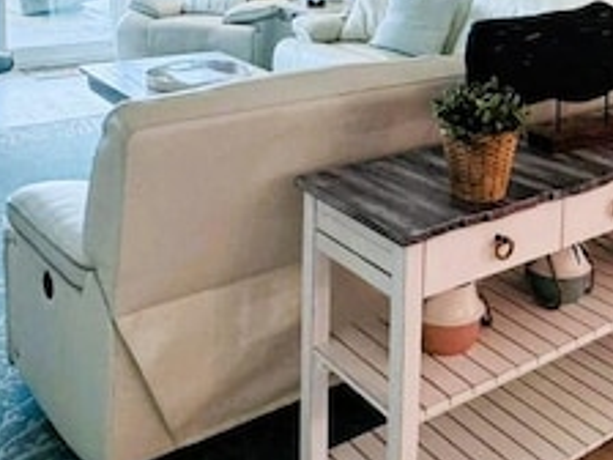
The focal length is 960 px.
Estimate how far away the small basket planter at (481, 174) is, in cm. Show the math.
Endpoints: (443, 145), (518, 145)
Actual span: about 15.4 cm
Span in the image = 518 - 443 = 75 px
Depth = focal length * actual span / span in the image = 960 * 15.4 / 75 = 197.1 cm
